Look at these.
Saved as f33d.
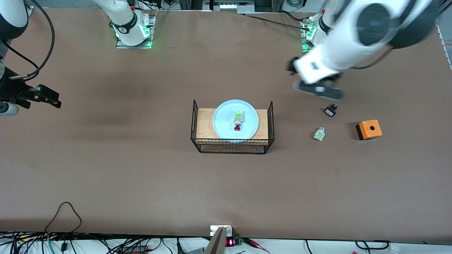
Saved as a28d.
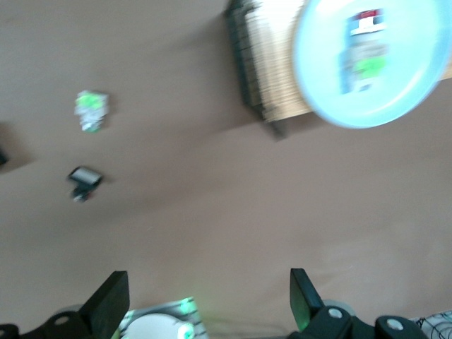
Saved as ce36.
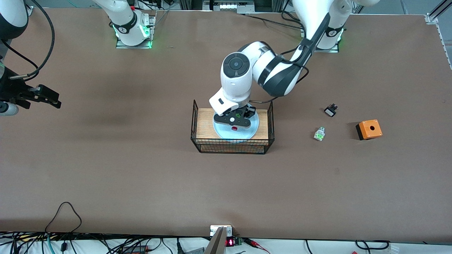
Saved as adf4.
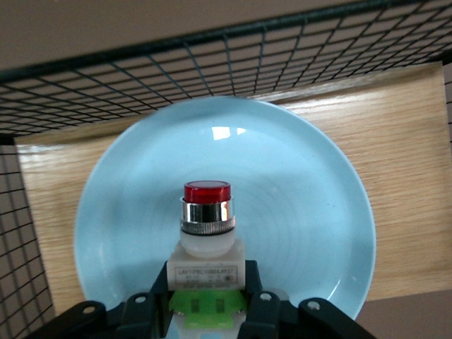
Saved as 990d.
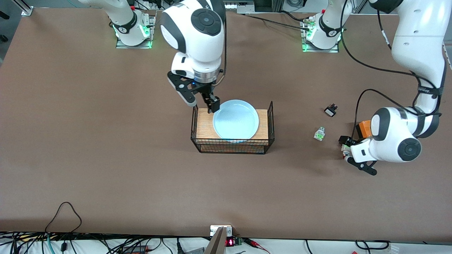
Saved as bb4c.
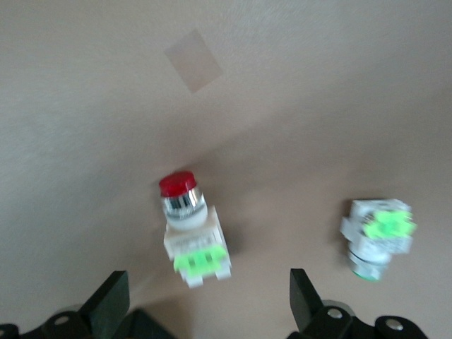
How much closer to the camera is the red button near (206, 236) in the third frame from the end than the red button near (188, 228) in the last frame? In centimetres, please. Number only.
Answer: 4.5
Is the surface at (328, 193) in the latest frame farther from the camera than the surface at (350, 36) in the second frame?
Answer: no
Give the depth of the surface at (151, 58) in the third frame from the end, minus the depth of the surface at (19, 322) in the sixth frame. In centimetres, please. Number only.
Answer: -11.4
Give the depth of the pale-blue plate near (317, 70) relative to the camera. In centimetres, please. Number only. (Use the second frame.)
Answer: 31.9
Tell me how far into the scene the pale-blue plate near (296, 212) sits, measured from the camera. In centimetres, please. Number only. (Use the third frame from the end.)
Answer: 18.1
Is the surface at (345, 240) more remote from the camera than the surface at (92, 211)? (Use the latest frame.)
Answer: yes
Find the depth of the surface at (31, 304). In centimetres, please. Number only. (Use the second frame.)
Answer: 63.1
